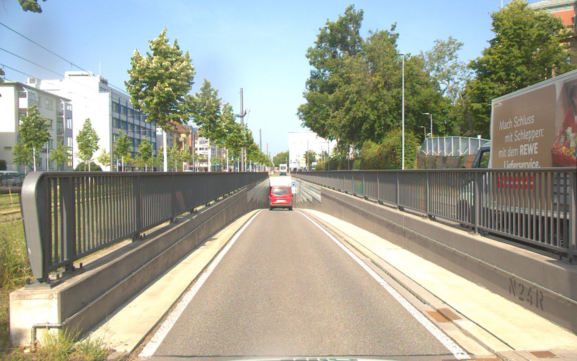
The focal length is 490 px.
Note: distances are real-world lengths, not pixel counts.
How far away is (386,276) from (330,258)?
2069mm

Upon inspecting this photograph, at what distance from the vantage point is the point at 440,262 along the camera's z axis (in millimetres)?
8982

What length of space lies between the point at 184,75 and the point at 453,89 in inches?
1758

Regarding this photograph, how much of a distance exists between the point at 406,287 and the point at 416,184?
4.26 m

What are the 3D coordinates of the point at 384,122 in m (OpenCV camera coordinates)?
(10.83, -6.29, 57.79)

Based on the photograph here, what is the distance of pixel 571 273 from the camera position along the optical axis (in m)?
4.98

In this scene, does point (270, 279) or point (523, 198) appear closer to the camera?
point (523, 198)

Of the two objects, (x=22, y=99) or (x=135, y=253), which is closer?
(x=135, y=253)

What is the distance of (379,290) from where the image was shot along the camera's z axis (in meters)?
6.91

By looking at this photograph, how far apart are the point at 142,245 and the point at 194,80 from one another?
1042 centimetres

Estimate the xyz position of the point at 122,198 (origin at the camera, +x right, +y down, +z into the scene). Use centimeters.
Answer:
(-235, 28, 667)

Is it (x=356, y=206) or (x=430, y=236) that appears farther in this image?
(x=356, y=206)

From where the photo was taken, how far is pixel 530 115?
29.1 feet

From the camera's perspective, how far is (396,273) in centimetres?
818

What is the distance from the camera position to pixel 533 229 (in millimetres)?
6137

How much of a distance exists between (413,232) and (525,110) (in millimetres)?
3298

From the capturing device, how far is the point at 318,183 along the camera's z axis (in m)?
37.1

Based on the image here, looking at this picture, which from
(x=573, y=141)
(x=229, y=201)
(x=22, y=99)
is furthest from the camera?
(x=22, y=99)

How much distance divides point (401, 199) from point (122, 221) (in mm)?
7720

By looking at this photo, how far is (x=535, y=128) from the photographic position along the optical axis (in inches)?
343

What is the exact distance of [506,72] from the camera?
147 feet

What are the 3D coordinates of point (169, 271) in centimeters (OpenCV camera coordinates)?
(-209, 150, 819)

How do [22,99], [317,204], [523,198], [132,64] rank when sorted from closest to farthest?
1. [523,198]
2. [132,64]
3. [317,204]
4. [22,99]
